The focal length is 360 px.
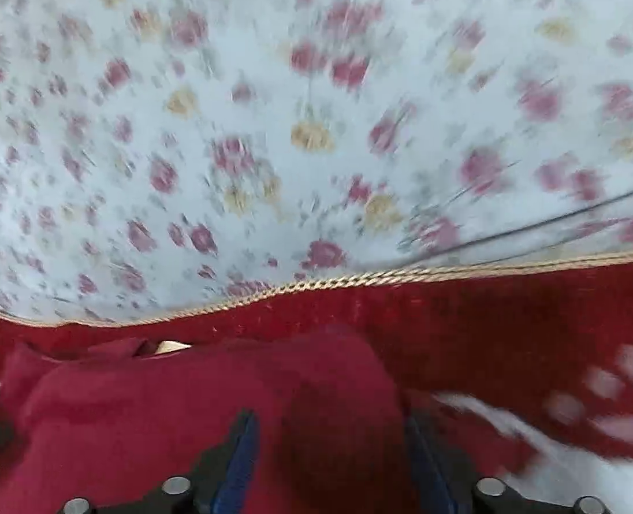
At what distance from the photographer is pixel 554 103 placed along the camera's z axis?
0.164 metres

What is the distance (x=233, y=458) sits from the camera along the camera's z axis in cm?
8.4

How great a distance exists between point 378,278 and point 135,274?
215 mm

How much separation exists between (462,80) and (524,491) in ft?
0.717

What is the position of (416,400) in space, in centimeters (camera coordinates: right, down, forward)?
(5.1, 7.1, 16.3)

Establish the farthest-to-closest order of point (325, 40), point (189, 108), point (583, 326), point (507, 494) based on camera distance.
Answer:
point (189, 108) > point (325, 40) > point (583, 326) > point (507, 494)

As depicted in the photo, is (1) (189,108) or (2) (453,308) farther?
(1) (189,108)

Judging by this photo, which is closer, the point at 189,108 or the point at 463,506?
the point at 463,506

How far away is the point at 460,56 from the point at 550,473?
22.9 cm

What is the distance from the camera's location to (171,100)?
234 millimetres

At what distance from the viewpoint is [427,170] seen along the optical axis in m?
0.200

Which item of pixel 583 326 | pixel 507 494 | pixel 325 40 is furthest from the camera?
pixel 325 40

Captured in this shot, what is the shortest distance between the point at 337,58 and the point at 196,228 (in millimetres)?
156

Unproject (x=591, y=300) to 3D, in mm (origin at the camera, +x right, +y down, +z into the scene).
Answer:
(172, 19, 173)

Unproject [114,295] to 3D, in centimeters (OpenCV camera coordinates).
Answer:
(-20.5, 3.0, 31.7)

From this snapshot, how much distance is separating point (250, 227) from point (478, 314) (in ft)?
0.530

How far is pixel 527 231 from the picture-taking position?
0.193 meters

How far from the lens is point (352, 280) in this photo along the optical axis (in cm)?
24.2

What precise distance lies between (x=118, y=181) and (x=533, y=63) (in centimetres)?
31.7

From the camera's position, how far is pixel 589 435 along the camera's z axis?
0.115 m

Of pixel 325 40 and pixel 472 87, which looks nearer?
pixel 472 87

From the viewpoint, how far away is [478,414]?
0.476 ft

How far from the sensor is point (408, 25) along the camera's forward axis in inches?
7.28
